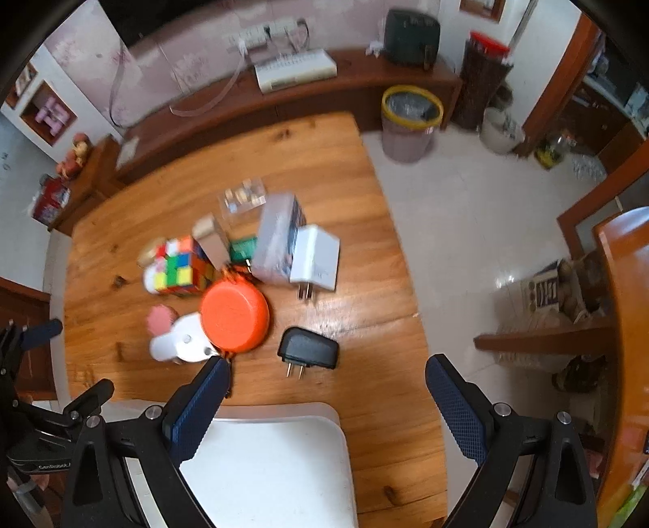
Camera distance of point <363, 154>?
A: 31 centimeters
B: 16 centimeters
A
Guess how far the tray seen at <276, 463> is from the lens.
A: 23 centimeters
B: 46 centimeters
A
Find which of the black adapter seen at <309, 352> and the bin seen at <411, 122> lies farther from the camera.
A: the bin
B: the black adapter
A
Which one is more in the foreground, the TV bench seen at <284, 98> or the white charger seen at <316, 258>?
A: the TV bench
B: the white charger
B
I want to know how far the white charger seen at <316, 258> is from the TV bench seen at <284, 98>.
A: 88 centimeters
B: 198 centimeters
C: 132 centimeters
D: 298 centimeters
A
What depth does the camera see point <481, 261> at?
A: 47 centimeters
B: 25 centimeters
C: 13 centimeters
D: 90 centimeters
D
